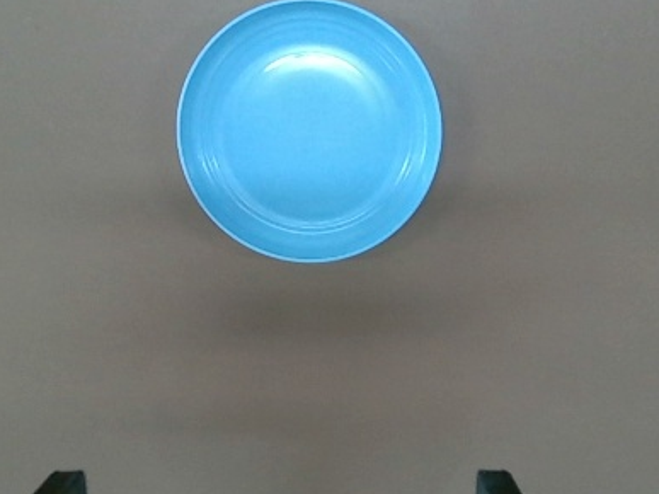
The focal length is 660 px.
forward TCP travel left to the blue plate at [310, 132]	35.7cm.
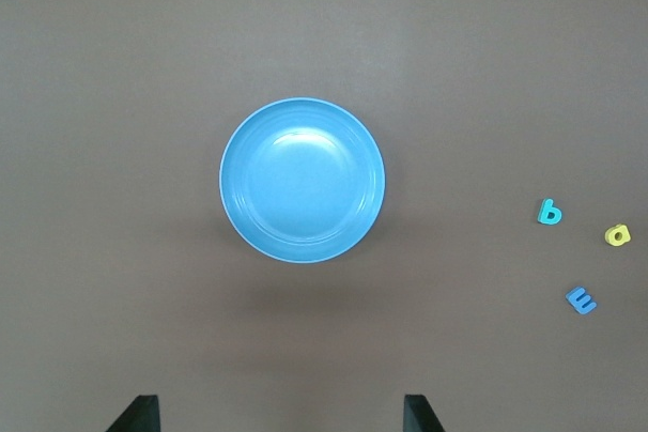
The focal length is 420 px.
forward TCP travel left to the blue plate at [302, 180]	36.0cm.
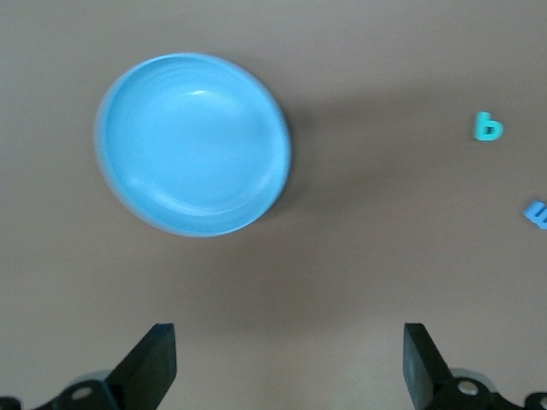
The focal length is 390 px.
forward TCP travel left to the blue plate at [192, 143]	26.6cm.
